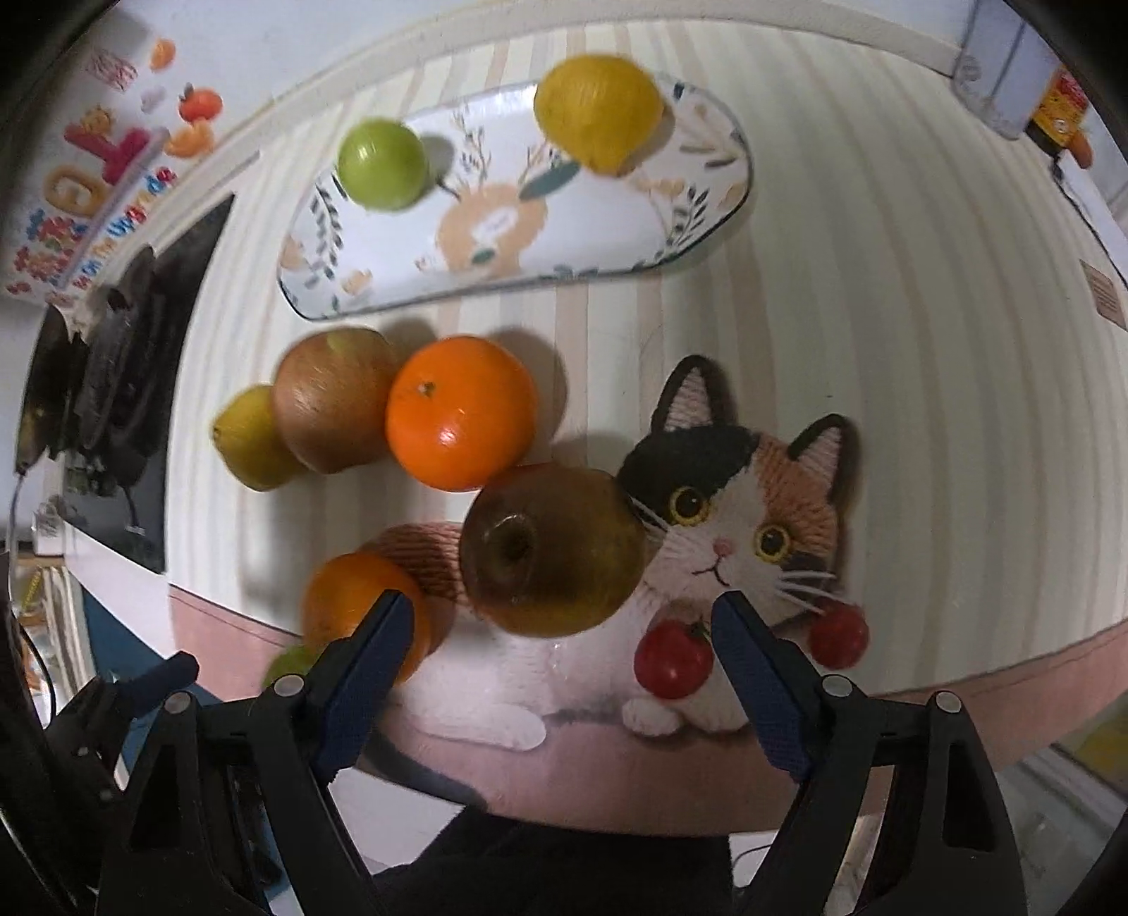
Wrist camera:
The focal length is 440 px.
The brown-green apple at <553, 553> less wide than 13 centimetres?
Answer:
yes
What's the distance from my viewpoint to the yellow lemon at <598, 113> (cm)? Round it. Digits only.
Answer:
14
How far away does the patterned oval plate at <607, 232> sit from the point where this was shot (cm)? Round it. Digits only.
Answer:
18
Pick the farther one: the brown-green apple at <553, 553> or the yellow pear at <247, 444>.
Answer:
yellow pear
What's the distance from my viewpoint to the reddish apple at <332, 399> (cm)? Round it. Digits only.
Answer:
15
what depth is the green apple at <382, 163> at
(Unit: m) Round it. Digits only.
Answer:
0.17
